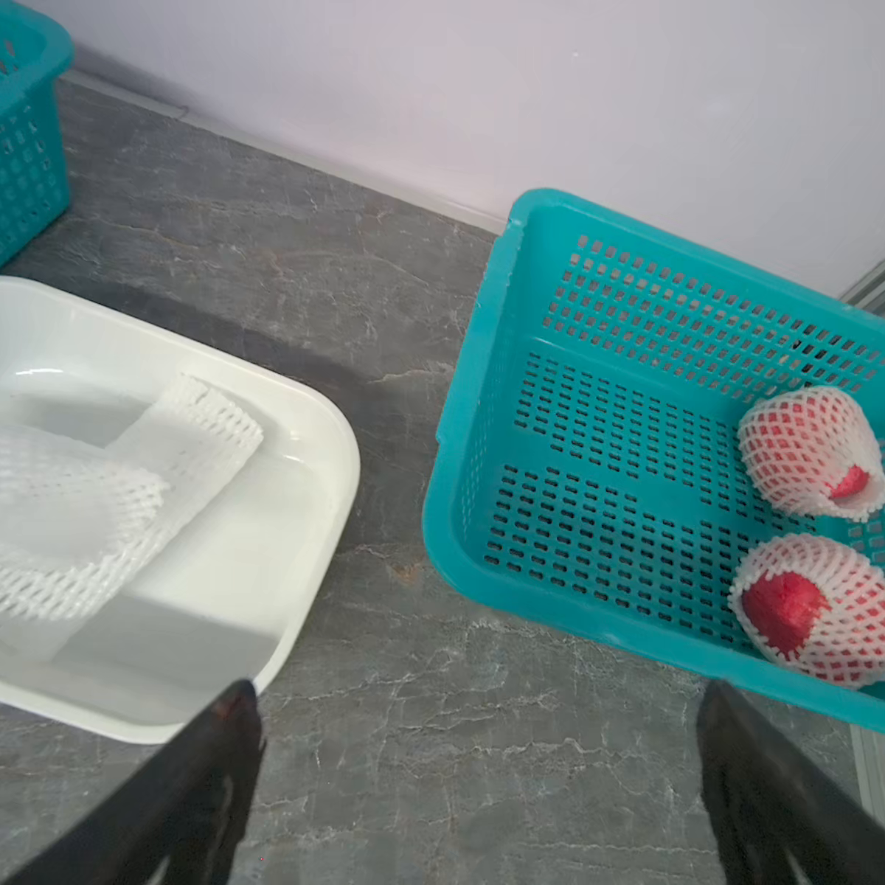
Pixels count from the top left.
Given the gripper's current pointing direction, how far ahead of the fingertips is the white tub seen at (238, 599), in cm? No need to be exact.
~14 cm
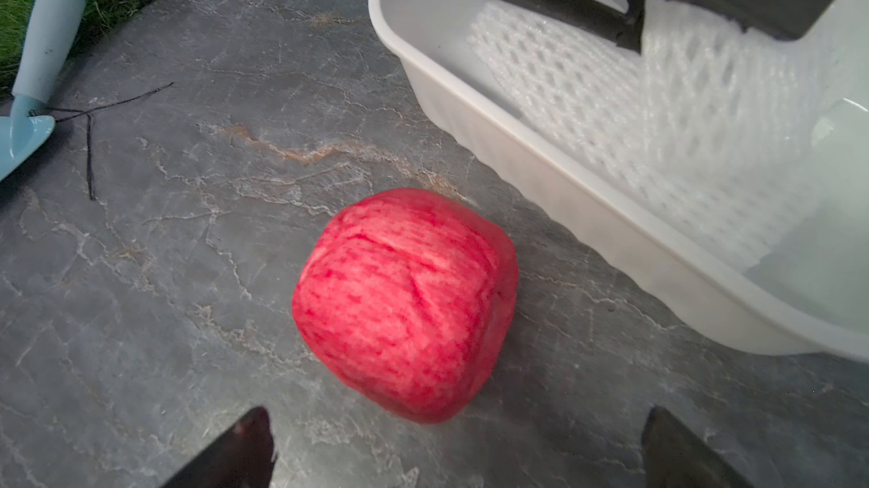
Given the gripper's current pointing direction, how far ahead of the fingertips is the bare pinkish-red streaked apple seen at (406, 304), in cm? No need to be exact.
~2 cm
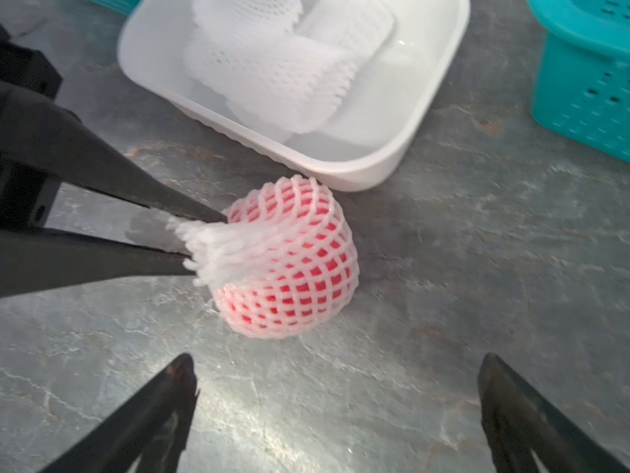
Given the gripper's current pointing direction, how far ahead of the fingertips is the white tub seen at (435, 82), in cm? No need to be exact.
~13 cm
